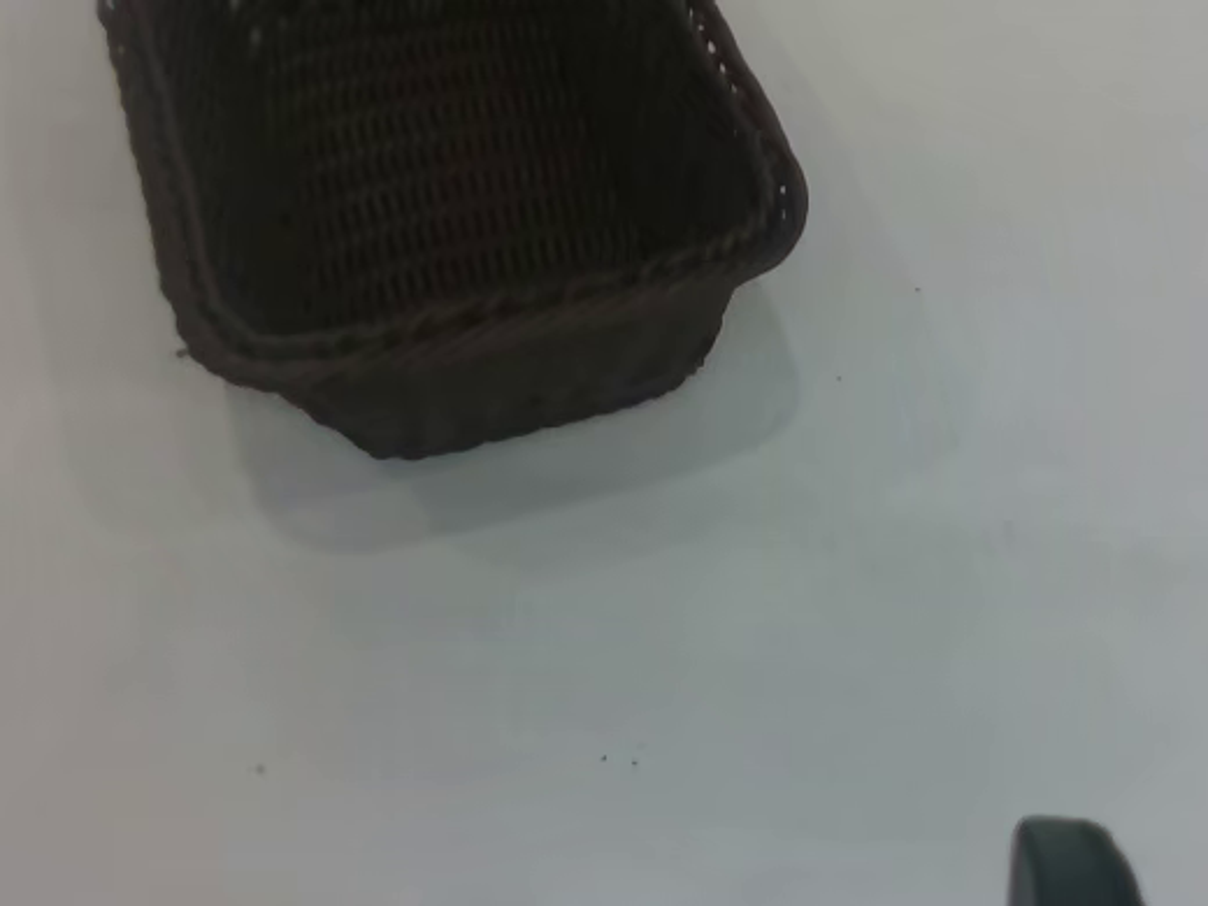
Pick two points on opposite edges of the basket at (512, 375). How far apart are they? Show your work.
Physical span ≈ 19.6 cm
Edges: (149, 229), (802, 229)
Apparent span = 802 − 149 = 653 px
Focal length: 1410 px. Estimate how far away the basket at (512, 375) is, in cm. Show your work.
Depth = focal length × physical span ÷ apparent span = 1410 × 19.6 ÷ 653 = 42.3 cm
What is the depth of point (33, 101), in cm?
58.7
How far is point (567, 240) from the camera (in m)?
0.56
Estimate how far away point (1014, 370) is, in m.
0.56
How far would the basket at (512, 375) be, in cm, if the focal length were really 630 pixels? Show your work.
Depth = focal length × physical span ÷ apparent span = 630 × 19.6 ÷ 653 = 18.9 cm
